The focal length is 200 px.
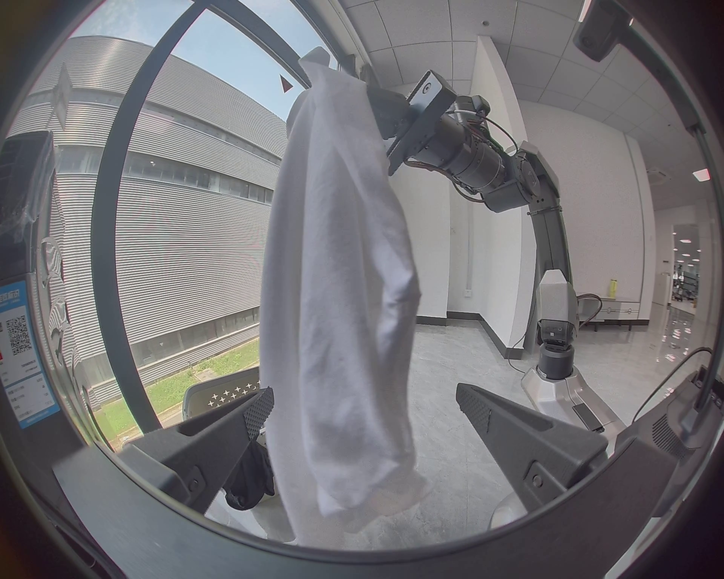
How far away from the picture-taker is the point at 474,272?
82.16 inches

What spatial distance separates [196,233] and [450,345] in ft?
5.83

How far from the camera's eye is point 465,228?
6.716 ft

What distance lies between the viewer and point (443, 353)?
4.580 feet

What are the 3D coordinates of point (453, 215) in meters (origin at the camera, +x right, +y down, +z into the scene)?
(1.063, -0.867, 2.055)

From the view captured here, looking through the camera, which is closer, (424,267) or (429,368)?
(429,368)

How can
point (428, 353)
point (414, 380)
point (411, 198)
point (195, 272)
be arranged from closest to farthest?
1. point (195, 272)
2. point (414, 380)
3. point (428, 353)
4. point (411, 198)

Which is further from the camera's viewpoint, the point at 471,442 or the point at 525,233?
the point at 525,233

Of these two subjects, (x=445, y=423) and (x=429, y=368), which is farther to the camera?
(x=429, y=368)

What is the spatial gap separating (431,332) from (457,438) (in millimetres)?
1298

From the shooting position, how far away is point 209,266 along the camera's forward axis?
1.942 ft

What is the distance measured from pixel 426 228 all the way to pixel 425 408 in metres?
1.67

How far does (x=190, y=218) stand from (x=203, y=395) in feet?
1.96

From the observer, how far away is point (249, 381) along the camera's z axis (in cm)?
55.8

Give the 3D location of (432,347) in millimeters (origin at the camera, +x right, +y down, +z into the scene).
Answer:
(574, 469, 1511)

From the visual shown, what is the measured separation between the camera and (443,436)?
2.052 feet

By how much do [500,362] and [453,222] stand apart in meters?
1.59

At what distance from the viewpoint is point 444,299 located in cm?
198.3

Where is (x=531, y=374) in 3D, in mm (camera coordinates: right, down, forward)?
(406, 202, 353)

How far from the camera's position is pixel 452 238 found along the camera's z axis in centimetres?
210.9

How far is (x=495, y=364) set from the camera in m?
1.18

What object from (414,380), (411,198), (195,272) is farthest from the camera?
(411,198)

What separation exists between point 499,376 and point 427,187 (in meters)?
1.83
